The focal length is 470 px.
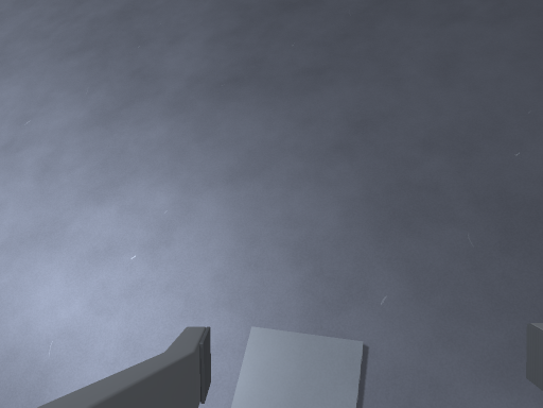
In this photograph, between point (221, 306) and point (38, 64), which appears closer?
point (221, 306)

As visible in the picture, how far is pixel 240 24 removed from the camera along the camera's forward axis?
1.206 ft

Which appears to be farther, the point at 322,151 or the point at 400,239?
the point at 322,151

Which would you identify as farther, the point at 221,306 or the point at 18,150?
the point at 18,150

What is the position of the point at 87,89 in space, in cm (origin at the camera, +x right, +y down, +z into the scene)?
(-14.2, -8.8, 36.0)

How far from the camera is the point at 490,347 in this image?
184 mm

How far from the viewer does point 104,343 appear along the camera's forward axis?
0.732 ft

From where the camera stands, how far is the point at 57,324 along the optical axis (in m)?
0.236

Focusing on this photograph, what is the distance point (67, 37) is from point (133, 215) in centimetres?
23.8

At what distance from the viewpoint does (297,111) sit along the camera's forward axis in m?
0.293

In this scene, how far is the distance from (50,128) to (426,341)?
11.49 inches

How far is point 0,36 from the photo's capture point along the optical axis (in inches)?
17.67

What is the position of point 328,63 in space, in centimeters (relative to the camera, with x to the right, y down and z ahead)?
(3.8, -9.5, 31.5)

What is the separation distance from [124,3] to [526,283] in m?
0.405

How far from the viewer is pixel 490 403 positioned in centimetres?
17.3

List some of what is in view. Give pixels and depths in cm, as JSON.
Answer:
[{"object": "tile", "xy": [298, 371], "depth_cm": 19.2}]

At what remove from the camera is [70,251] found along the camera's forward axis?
0.263m

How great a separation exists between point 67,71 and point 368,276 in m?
0.306
